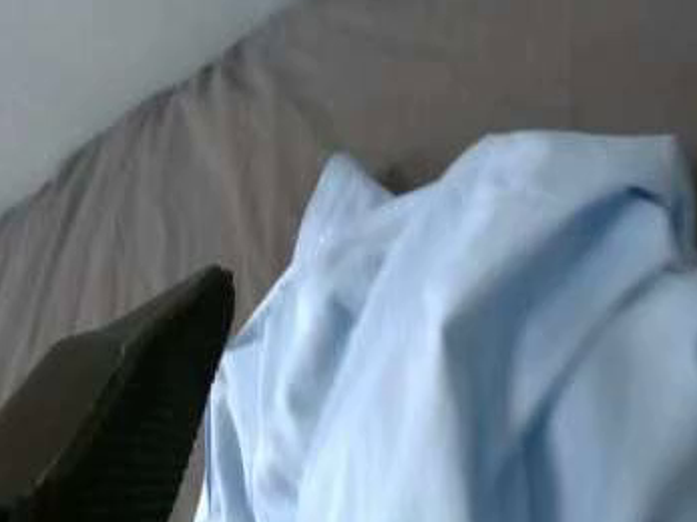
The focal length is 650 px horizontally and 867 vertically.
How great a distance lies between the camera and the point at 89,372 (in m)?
0.093

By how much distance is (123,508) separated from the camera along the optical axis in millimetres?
90

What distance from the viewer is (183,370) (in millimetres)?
106

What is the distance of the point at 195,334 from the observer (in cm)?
11.0

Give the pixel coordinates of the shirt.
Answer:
(467,466)

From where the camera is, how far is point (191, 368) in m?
0.109

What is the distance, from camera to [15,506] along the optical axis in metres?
0.075

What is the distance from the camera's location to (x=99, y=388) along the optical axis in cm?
9.0

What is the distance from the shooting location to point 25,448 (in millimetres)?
83
